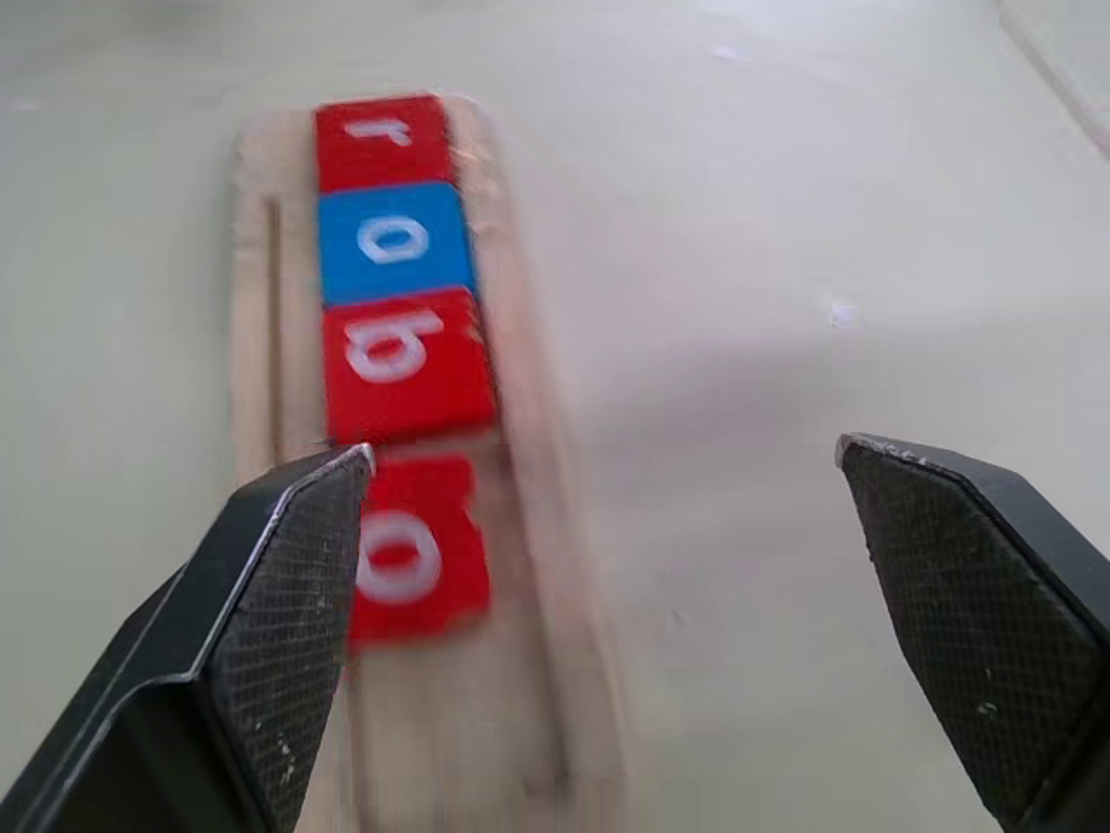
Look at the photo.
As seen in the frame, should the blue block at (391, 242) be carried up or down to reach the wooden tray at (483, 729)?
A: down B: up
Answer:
A
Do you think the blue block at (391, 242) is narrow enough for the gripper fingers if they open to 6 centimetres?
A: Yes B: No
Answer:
A
